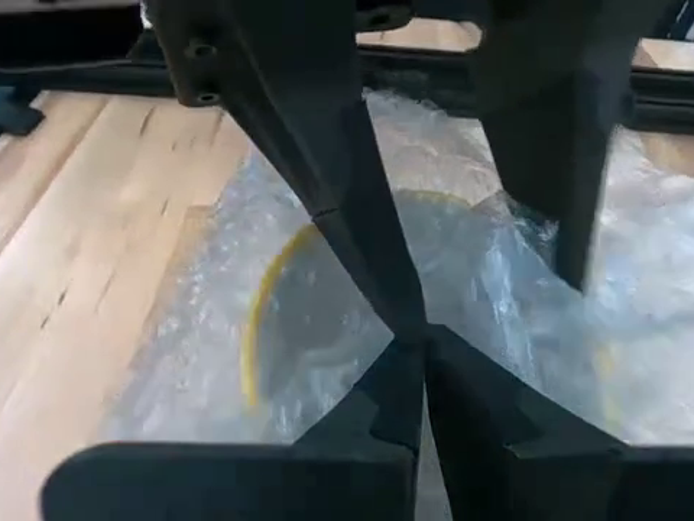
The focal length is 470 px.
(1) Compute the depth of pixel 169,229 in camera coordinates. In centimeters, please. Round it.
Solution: 31 centimeters
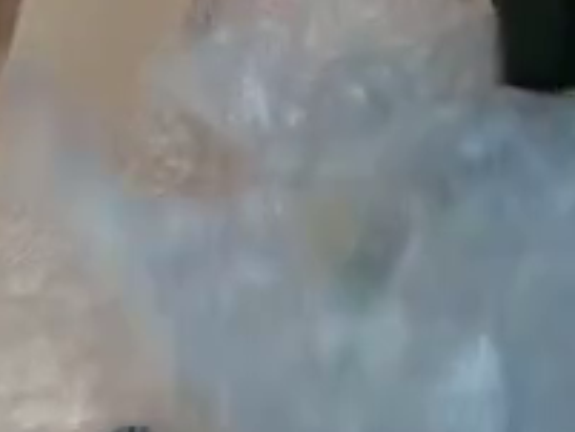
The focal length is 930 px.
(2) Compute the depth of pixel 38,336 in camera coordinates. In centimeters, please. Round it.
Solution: 24 centimeters
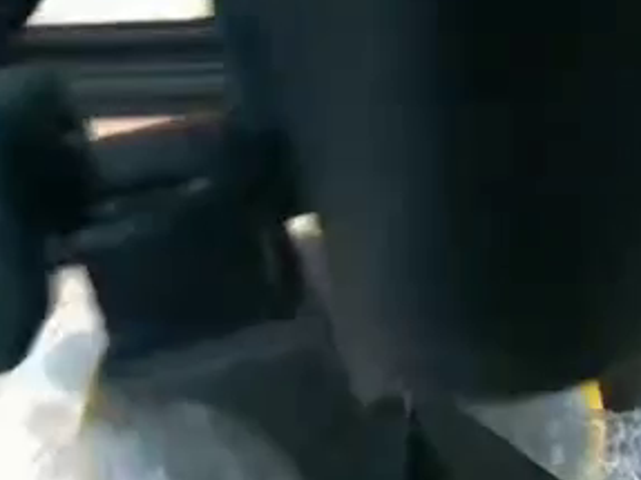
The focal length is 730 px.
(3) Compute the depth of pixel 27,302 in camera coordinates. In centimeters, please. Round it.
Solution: 10 centimeters
